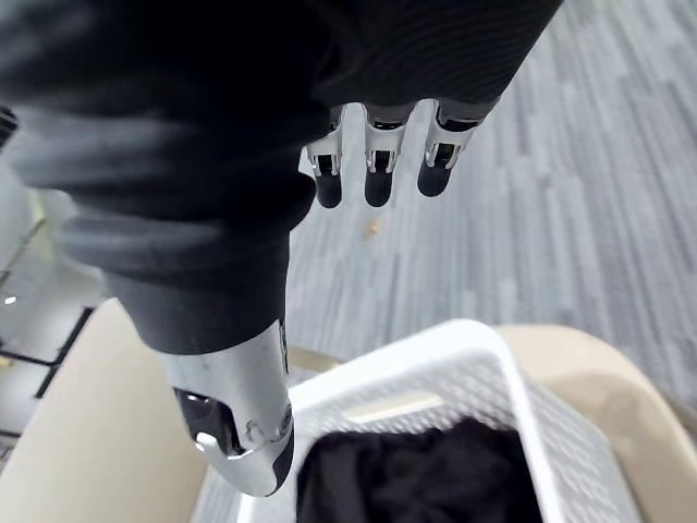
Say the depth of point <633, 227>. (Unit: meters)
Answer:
0.648 meters
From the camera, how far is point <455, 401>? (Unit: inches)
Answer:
9.4 inches
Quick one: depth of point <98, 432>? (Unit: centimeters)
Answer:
39.3 centimeters
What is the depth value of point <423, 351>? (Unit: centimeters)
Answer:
22.0 centimeters
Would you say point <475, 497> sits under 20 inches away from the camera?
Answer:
yes
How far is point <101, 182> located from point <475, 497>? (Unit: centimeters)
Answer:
26.2 centimeters
